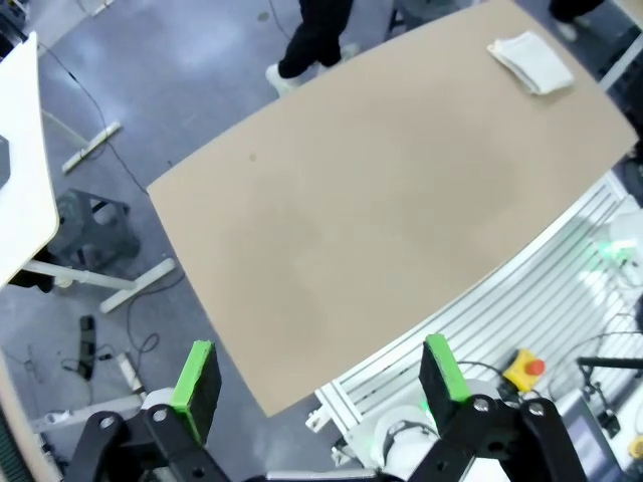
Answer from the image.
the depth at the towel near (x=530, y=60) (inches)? 29.5 in
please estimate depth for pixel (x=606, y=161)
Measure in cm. 71.0 cm
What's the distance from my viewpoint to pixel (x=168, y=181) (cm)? 81.0 cm
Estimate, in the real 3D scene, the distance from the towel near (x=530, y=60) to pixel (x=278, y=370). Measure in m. 0.965 m
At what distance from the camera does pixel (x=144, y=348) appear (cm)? 164.8 cm
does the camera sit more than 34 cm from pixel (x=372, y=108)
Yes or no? yes
